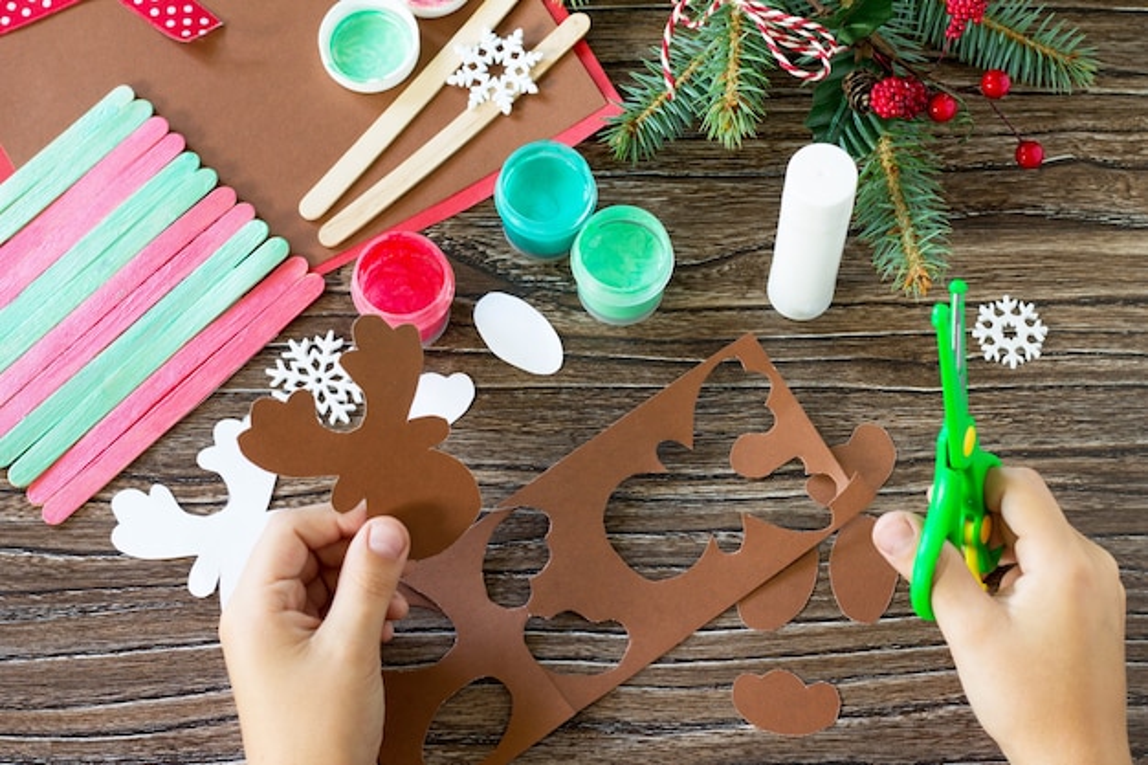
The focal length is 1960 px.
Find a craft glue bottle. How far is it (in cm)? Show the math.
Position in the image: (811, 230)
Edge pixels: (794, 320), (827, 144)
Apparent size = sqrt((827 - 794)^2 + (320 - 144)^2) = 179 px
Real size ≈ 5.7 cm
Distance from the camera = focal length * real size / apparent size = 1960 * 5.7 / 179 = 62.4 cm
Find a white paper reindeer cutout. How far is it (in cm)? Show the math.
Position in the image: (200, 532)
Edge pixels: (132, 556), (266, 472)
Apparent size = sqrt((266 - 132)^2 + (556 - 472)^2) = 158 px
Real size ≈ 5.1 cm
Distance from the camera = focal length * real size / apparent size = 1960 * 5.1 / 158 = 63.3 cm
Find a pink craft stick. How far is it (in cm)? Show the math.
Position in the image: (175, 389)
Edge pixels: (43, 510), (307, 272)
Apparent size = sqrt((307 - 43)^2 + (510 - 272)^2) = 355 px
Real size ≈ 11.7 cm
Distance from the camera = focal length * real size / apparent size = 1960 * 11.7 / 355 = 64.6 cm
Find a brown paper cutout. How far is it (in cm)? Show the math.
Position in the image: (375, 444)
Edge pixels: (296, 391), (470, 523)
Apparent size = sqrt((470 - 296)^2 + (523 - 391)^2) = 218 px
Real size ≈ 6.4 cm
Distance from the camera = focal length * real size / apparent size = 1960 * 6.4 / 218 = 57.5 cm
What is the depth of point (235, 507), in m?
0.634
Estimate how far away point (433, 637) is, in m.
0.622
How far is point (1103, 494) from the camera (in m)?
0.641
